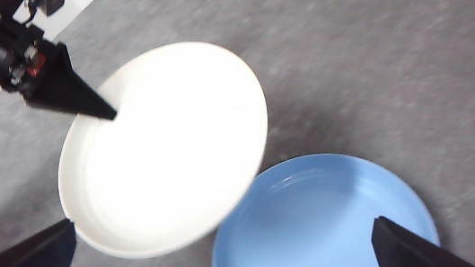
Before the grasp: does the white plate seen at 164,149 fit within a 40 cm grip aperture? Return a boolean.
Answer:
true
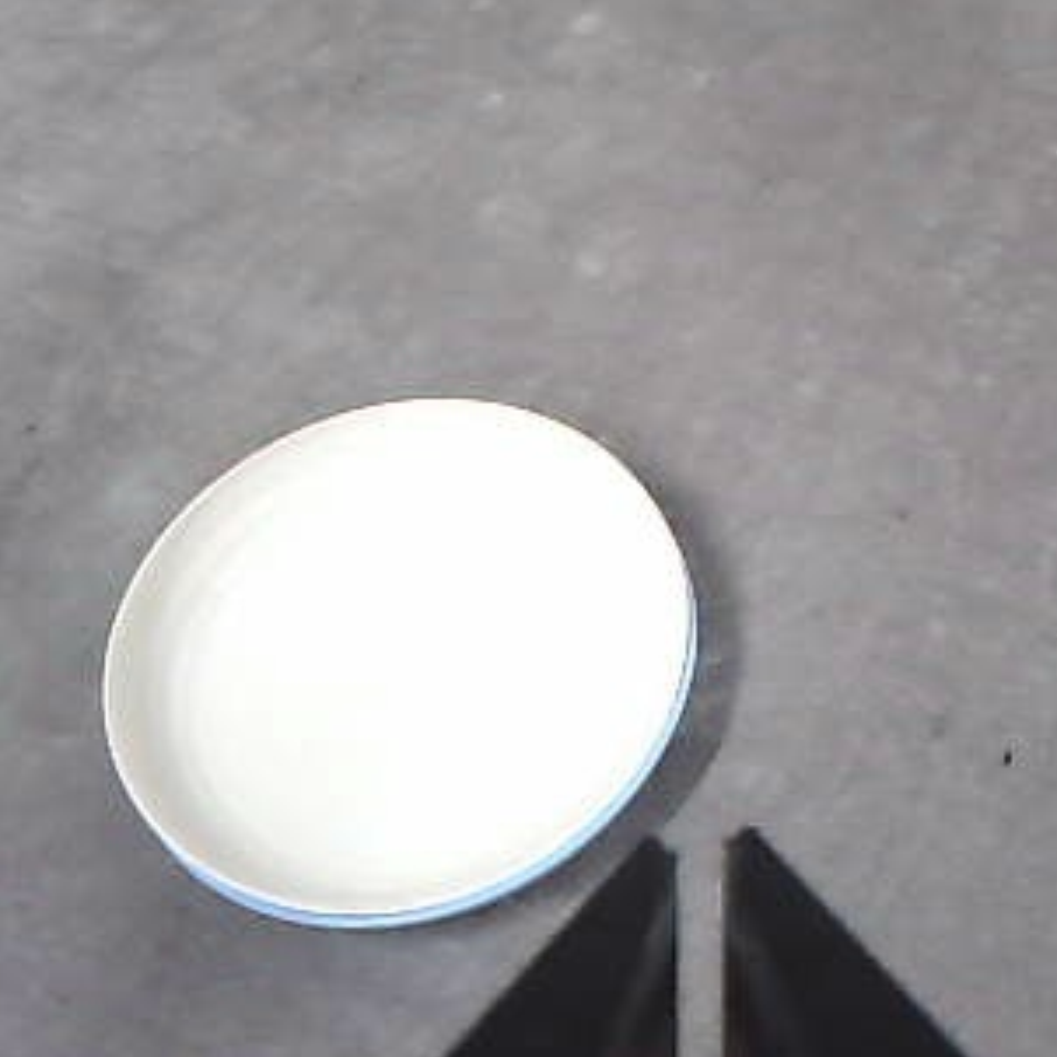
Before the grasp: does the blue plate seen at 673,698 fit within a 36 cm grip aperture? Return a boolean.
Answer:
true
